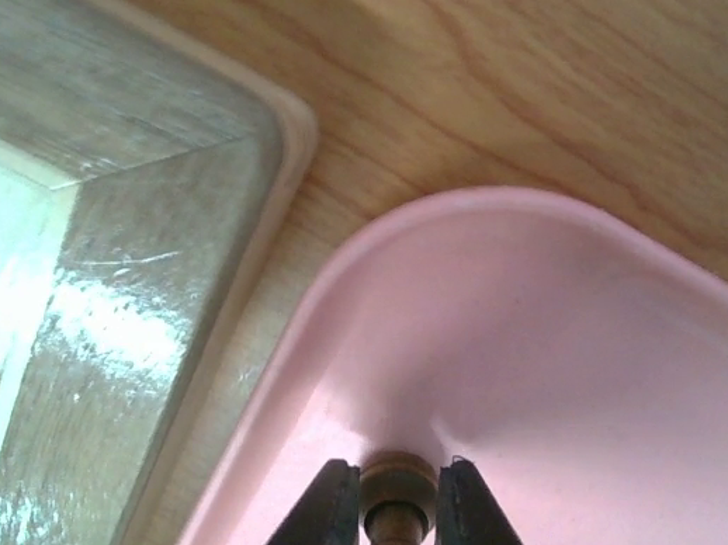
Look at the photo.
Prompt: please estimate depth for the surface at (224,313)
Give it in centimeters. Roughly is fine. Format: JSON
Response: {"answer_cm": 8}

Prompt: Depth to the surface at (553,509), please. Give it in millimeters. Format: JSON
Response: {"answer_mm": 106}

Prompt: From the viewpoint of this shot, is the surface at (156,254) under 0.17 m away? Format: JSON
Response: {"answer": true}

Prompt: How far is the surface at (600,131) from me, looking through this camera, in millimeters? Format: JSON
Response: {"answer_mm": 87}

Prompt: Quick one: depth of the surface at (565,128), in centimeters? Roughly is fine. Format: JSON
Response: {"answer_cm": 9}

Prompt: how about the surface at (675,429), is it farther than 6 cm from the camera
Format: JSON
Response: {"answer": true}

